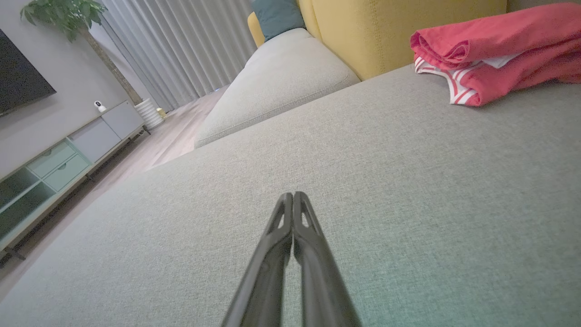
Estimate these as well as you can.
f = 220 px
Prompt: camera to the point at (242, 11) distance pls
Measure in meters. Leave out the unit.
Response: 3.076

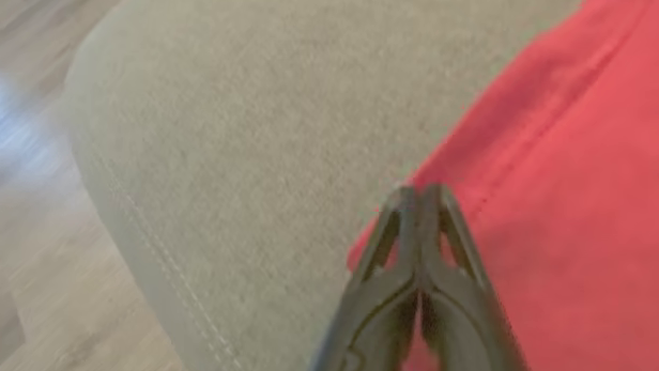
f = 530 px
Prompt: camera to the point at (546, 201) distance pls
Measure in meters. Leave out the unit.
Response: 0.103

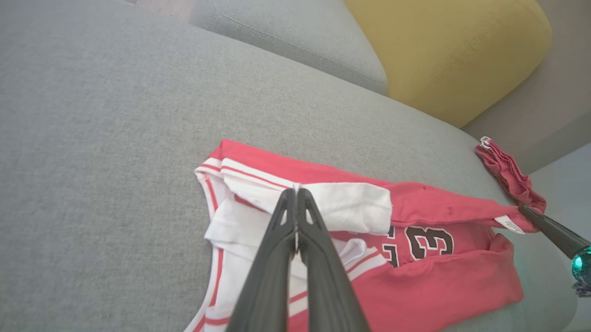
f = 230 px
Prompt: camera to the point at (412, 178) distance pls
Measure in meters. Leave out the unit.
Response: 0.326

